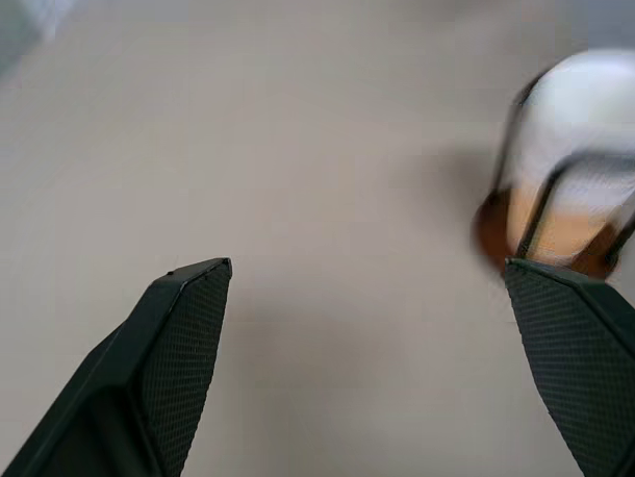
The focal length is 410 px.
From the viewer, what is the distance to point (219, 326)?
9.6cm

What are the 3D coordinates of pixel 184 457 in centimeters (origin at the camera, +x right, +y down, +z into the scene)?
(-2.4, 4.0, 7.4)

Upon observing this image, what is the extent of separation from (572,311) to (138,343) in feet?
0.250

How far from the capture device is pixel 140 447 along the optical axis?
6.3 cm

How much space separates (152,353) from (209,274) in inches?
1.12

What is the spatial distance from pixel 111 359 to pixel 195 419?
0.081 feet

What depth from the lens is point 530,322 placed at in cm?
9.1

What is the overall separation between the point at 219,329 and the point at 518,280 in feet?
0.237

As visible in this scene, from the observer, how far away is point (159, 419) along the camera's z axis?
6.4 centimetres

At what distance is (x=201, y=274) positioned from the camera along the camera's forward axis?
86 mm

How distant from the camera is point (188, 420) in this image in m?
0.075

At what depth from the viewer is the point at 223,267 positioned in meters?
0.099

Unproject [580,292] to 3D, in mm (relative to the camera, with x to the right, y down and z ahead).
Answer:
(49, 10, 75)

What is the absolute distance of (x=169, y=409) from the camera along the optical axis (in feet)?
0.220

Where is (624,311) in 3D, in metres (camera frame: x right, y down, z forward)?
(0.053, 0.013, 0.069)

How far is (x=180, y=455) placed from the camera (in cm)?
7.2
